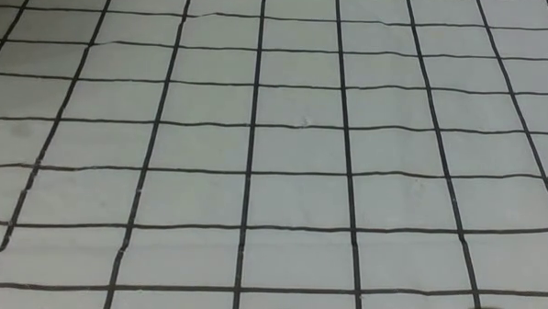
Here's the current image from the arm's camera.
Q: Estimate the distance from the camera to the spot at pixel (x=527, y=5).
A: Measured from the camera, the spot at pixel (x=527, y=5) is 54.4 cm away.
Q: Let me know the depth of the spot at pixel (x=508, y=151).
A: From the lens, the spot at pixel (x=508, y=151) is about 41.1 cm away.
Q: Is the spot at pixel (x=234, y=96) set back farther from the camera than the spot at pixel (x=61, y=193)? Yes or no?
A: Yes.
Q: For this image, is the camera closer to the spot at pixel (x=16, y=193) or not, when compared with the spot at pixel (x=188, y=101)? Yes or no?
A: Yes.
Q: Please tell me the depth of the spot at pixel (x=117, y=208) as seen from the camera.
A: The range from the camera to the spot at pixel (x=117, y=208) is 37.1 cm.
